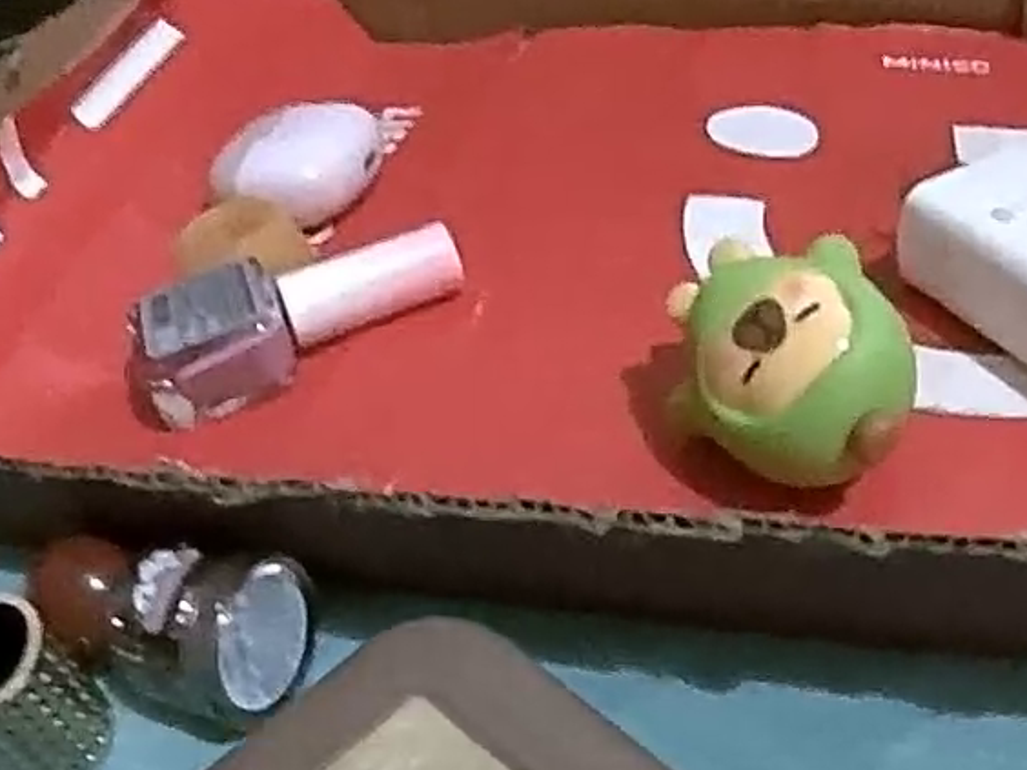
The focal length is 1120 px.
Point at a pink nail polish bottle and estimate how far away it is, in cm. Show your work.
Pixel: (286, 312)
Edges: (132, 378), (452, 241)
Size in pixels = √((452 − 132)² + (378 − 241)²) = 348 px
Physical size ≈ 7.9 cm
Depth = focal length × physical size ÷ size in pixels = 1120 × 7.9 ÷ 348 = 25.4 cm
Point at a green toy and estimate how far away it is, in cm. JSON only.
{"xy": [796, 366], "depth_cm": 17.6}
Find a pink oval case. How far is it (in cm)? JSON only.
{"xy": [305, 148], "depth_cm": 28.9}
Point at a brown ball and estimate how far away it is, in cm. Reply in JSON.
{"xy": [77, 594], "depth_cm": 19.4}
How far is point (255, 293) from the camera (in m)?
0.25
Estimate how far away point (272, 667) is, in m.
0.19
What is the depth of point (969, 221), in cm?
20.2
